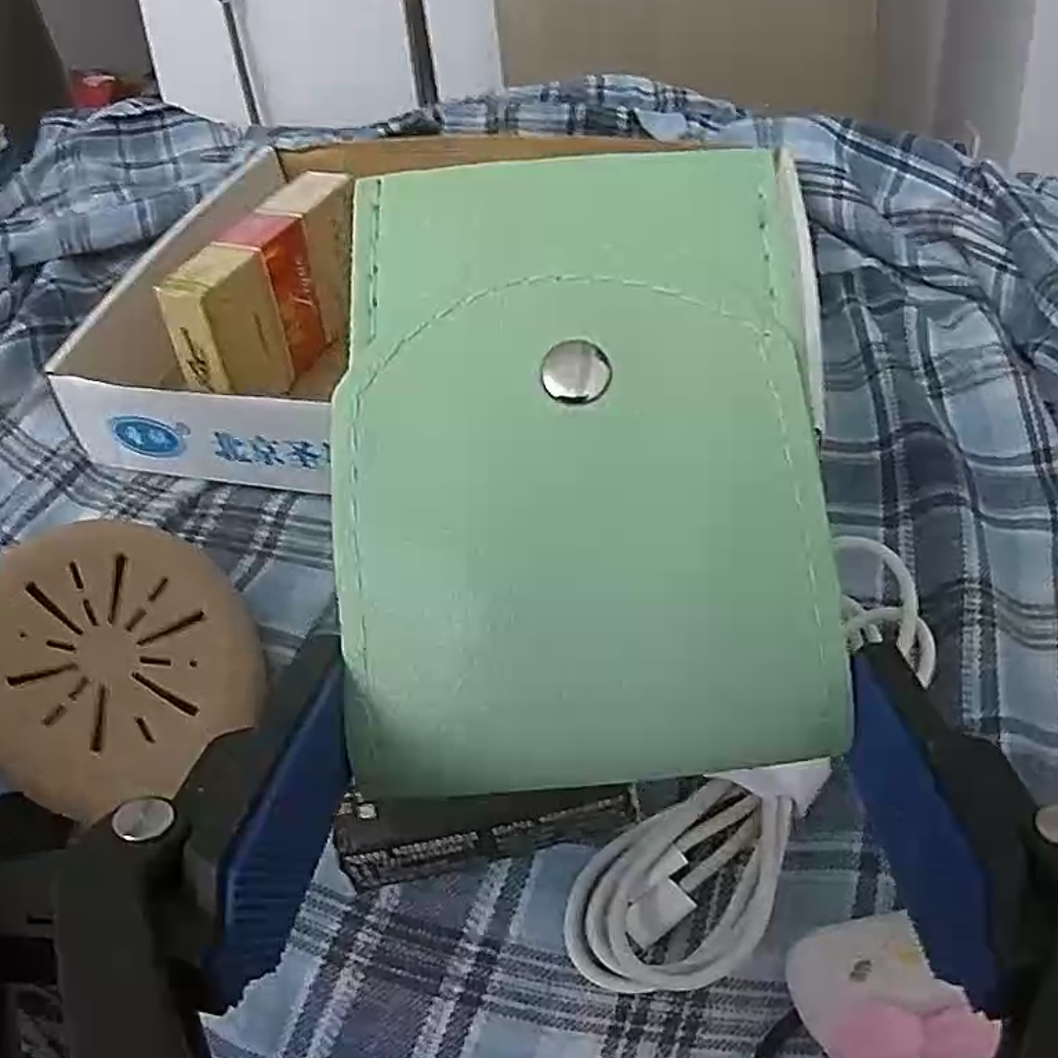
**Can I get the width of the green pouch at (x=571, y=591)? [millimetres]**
69 millimetres.

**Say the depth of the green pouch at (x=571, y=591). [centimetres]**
11.2 centimetres.

